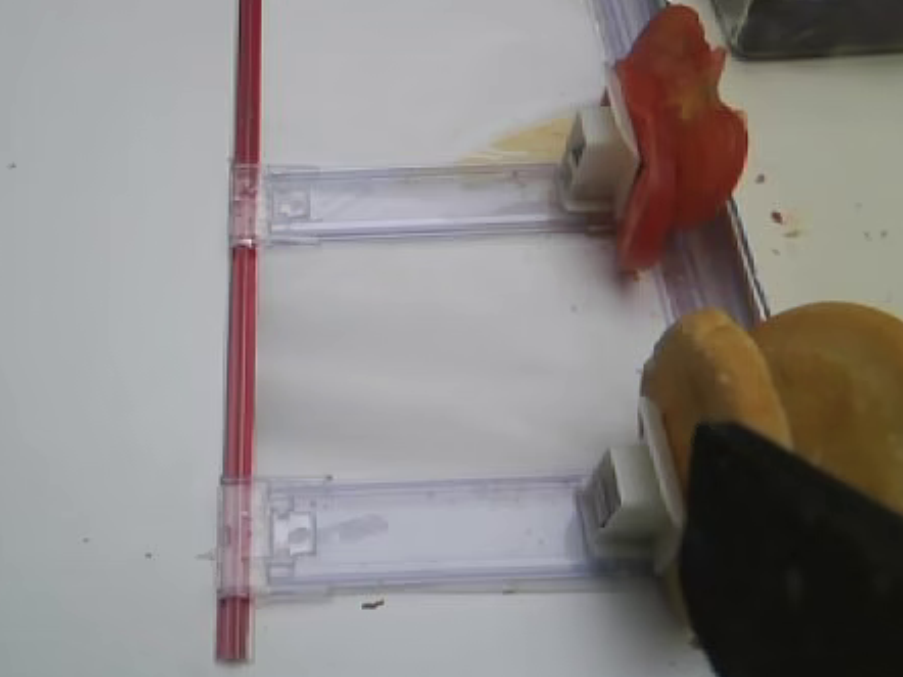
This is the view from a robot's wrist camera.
How far should I advance the hand so its fingertips are level with the bun halves at (834,399)?
a. 21.2 centimeters b. 46.7 centimeters c. 14.3 centimeters d. 31.5 centimeters
=> c.
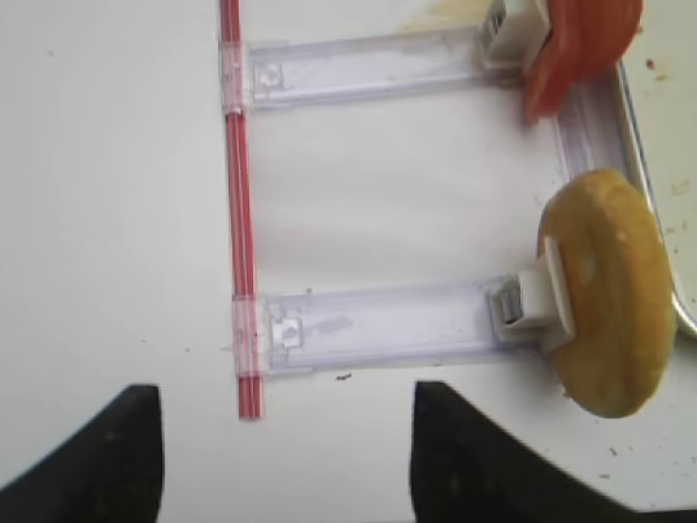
How far should I advance the hand so its fingertips are level with the tomato slices at (582,38)?
a. 9.4 centimeters b. 4.6 centimeters c. 19.2 centimeters
=> c.
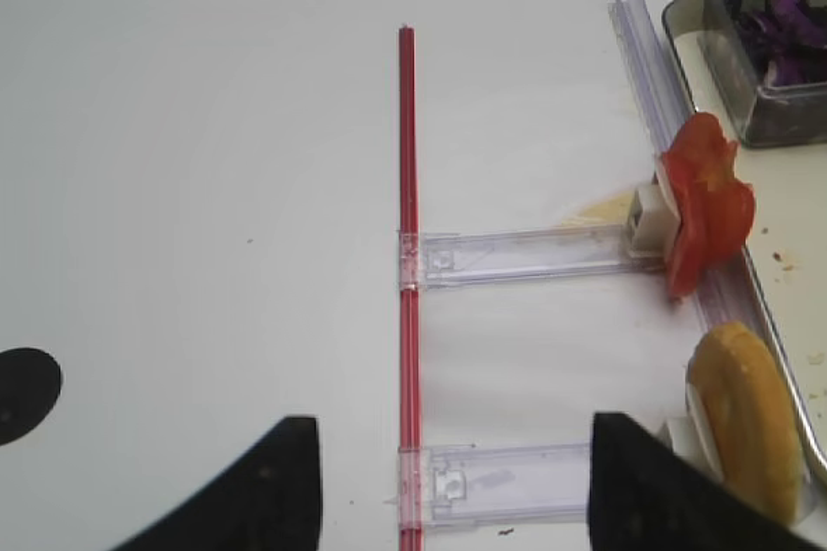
How far should I advance the hand so its fingertips are level with the tomato slices at (709,203)?
a. 24.7 centimeters b. 175.7 centimeters c. 91.4 centimeters d. 47.5 centimeters
=> a.
